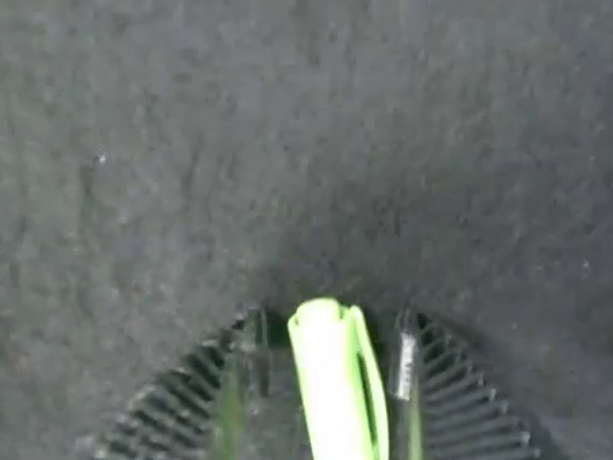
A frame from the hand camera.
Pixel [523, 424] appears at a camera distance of 9.2cm.
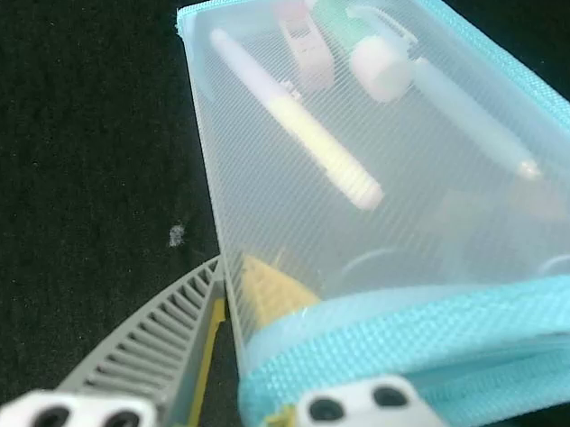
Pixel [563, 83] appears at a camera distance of 22.4cm.
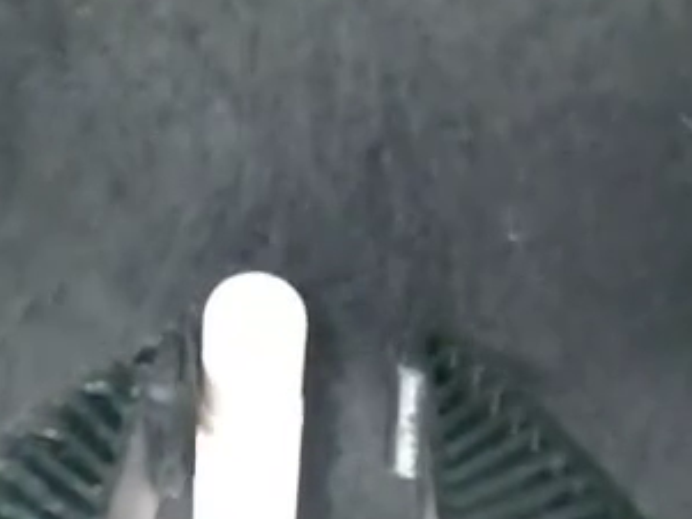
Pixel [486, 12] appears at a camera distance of 10.4cm.
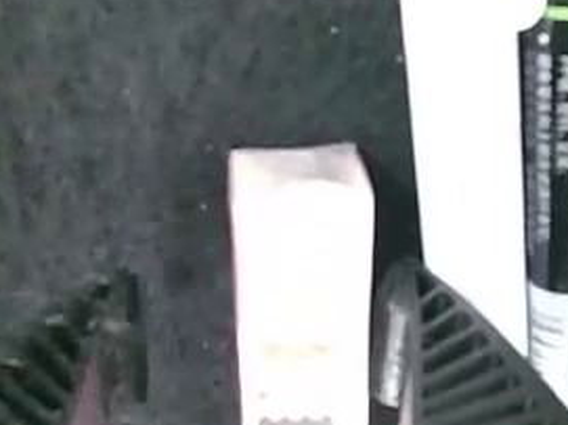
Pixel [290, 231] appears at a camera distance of 10.9cm.
